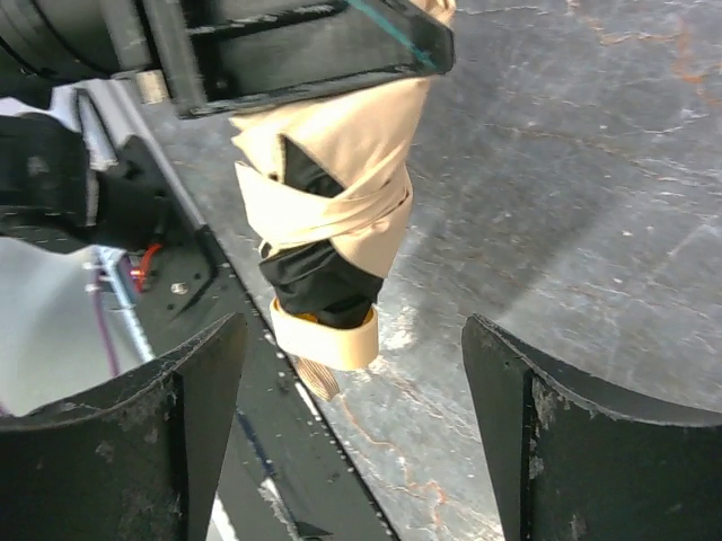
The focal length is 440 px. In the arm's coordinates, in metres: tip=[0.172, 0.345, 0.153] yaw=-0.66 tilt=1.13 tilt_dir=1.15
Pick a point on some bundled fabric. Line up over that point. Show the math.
Bundled fabric: pixel (324, 180)
Going straight down, the gripper lands at: (459, 337)
Gap right in the picture ≈ -0.006 m
Gap up in the picture ≈ 0.050 m
Picture right, in the arm's axes = (cos(yaw), sin(yaw)) = (cos(-0.66), sin(-0.66)) = (0.790, -0.613)
Picture up, in the arm's axes = (-sin(yaw), cos(yaw)) = (0.613, 0.790)
Move = gap right * picture right + gap up * picture up = -0.006 * (0.790, -0.613) + 0.050 * (0.613, 0.790) = (0.026, 0.043) m
New position = tip + move = (0.172, 0.345) + (0.026, 0.043) = (0.198, 0.388) m
Length of the move = sqrt(0.026^2 + 0.043^2) = 0.050 m
Lined up before moving (within 0.02 m)? 0.050 >= 0.02, so no
